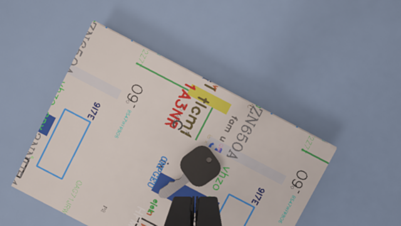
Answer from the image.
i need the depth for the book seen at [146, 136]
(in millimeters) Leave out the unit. 192
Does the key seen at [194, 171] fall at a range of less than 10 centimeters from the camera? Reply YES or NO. NO
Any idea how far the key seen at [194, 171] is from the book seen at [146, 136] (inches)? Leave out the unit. 1.7
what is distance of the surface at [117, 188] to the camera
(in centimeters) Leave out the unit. 19.4
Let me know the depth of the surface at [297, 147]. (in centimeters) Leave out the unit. 19.1
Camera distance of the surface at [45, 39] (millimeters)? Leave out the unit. 208
